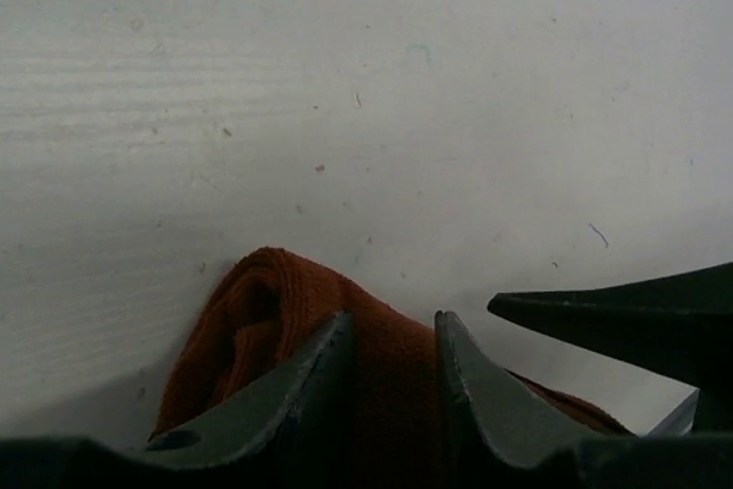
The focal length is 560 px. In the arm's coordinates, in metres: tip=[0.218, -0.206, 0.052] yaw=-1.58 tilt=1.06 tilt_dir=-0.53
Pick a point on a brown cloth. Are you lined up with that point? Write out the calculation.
Brown cloth: pixel (277, 294)
Spot straight below the gripper: (385, 317)
Error right in the image ≈ -0.023 m
Error up in the image ≈ 0.006 m
Image right, in the arm's axes = (cos(yaw), sin(yaw)) = (cos(-1.58), sin(-1.58)) = (-0.009, -1.000)
Image up, in the arm's axes = (-sin(yaw), cos(yaw)) = (1.000, -0.009)
Move = error right × image right + error up × image up = -0.023 × (-0.009, -1.000) + 0.006 × (1.000, -0.009) = (0.006, 0.023) m
New position = tip + move = (0.218, -0.206) + (0.006, 0.023) = (0.224, -0.183) m
Length of the move = √(0.006² + 0.023²) = 0.024 m
Lined up (within 0.02 m)? 0.024 ≥ 0.02, so no
